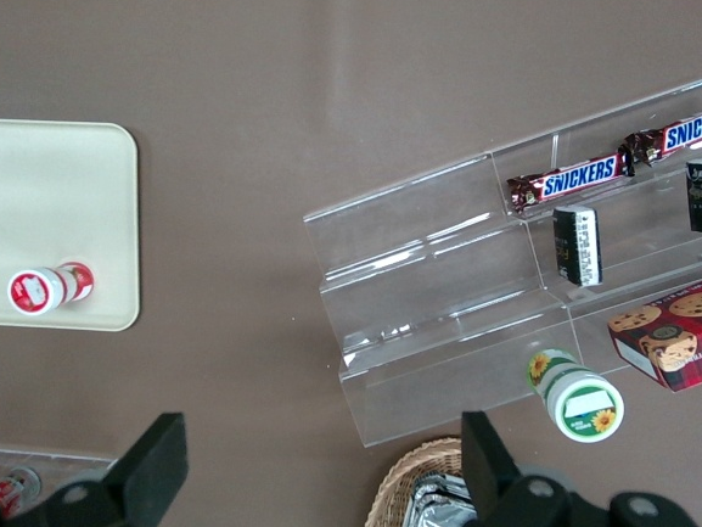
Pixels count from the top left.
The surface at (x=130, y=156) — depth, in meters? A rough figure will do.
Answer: 0.59
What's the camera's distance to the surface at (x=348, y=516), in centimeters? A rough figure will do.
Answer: 65
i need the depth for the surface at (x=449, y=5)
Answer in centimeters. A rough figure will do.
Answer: 54
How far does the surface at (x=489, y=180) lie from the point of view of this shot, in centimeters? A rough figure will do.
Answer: 56
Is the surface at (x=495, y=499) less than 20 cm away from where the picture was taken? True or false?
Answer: True
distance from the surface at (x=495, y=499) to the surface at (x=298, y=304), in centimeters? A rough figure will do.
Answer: 51
